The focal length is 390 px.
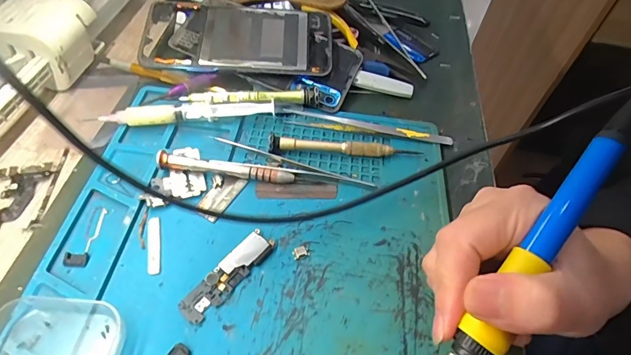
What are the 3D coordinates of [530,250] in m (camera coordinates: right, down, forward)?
(0.094, 0.032, 0.172)

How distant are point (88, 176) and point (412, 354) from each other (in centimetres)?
24.0

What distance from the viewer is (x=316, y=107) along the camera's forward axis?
12.74 inches

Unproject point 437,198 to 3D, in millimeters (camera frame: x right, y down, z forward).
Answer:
(87, 15, 281)

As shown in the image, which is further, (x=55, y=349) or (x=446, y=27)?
(x=446, y=27)

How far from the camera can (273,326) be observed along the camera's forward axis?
0.223 m

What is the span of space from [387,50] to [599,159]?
0.243 meters

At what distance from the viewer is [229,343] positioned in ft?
0.708

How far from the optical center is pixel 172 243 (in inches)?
9.76

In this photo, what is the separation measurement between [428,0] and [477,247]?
1.149 feet

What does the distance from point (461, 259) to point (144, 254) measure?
0.183m

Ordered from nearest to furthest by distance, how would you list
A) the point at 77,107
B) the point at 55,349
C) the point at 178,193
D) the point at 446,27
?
the point at 55,349 → the point at 178,193 → the point at 77,107 → the point at 446,27

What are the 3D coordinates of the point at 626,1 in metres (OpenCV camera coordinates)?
(0.494, -0.279, 0.623)

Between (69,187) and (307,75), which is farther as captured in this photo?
(307,75)

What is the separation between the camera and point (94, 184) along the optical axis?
0.877ft

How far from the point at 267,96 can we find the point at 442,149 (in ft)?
0.475

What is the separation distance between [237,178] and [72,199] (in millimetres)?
109

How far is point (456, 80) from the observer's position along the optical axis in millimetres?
367

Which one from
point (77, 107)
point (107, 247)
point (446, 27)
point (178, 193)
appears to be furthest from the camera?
point (446, 27)

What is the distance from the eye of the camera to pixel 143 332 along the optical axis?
0.215 metres

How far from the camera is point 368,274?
244 mm

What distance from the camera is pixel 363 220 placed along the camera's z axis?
267 millimetres

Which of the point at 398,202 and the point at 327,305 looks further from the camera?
the point at 398,202
